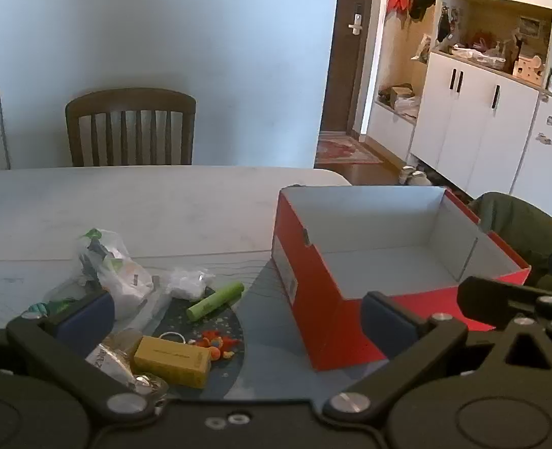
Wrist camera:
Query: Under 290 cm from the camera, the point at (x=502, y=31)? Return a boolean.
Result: True
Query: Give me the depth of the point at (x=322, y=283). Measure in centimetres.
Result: 33 cm.
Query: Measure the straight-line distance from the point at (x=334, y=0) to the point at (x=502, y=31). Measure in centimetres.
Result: 140 cm.
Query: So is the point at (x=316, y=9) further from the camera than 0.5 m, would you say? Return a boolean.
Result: True
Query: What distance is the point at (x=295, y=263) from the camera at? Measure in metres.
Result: 0.39 m.
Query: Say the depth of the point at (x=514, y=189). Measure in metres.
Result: 1.71 m.
